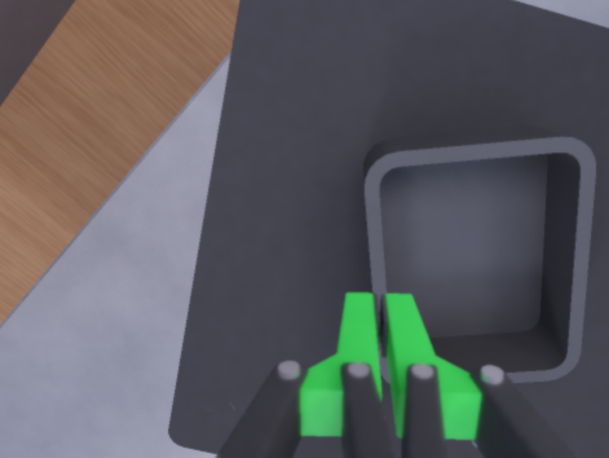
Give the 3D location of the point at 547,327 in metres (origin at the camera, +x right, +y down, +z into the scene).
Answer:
(0.139, 0.056, 0.265)

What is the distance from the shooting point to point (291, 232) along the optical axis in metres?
0.279

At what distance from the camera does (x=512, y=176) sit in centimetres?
25.3

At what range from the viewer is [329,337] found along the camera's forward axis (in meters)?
0.299

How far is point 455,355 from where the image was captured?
0.268m

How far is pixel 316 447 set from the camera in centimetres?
32.7

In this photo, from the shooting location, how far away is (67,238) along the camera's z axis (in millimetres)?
991

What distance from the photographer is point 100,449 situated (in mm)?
344

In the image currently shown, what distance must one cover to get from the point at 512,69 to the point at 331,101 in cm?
9.3

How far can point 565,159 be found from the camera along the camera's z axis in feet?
0.738

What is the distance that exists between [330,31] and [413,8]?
0.042m

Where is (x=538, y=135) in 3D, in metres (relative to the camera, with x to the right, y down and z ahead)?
(0.108, -0.043, 0.217)

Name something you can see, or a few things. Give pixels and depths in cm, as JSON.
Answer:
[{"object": "tray", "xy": [486, 243], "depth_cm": 26.7}]
